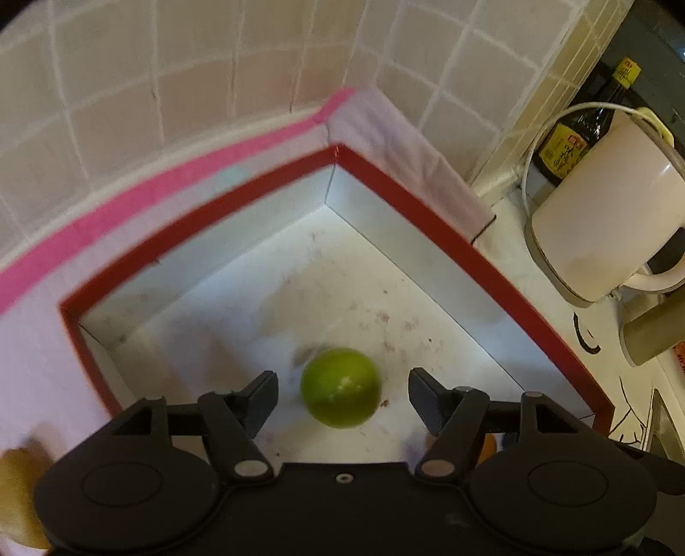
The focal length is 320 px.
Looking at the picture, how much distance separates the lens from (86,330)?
13.9 cm

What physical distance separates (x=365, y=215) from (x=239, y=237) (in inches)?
3.98

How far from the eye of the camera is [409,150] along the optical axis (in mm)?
274

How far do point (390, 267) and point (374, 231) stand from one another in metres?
0.032

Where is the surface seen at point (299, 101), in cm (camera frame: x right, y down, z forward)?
(-5.1, -21.8, 30.3)

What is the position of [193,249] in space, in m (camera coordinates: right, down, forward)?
(-0.095, -0.030, 0.183)

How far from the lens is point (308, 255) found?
247 mm

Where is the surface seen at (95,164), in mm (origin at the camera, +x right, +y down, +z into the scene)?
(-203, -109, 184)

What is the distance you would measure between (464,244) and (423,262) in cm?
4.2

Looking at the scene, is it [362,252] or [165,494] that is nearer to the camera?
[165,494]

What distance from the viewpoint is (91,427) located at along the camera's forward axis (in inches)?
5.67

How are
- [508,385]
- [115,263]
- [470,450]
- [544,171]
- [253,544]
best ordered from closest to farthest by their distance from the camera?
[253,544]
[470,450]
[115,263]
[508,385]
[544,171]

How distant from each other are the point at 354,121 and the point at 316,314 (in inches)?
7.54

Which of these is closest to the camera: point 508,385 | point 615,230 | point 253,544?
point 253,544

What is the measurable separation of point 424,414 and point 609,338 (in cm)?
41.9

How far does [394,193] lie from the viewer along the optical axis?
0.222 meters

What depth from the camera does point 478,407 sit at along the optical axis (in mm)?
87

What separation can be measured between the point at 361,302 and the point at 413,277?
2.02 inches

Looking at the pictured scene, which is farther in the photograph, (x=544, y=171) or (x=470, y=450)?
(x=544, y=171)

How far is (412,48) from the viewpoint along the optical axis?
24.1 centimetres

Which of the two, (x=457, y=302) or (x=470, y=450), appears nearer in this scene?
(x=470, y=450)

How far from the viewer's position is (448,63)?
0.228m

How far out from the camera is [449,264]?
0.735 feet
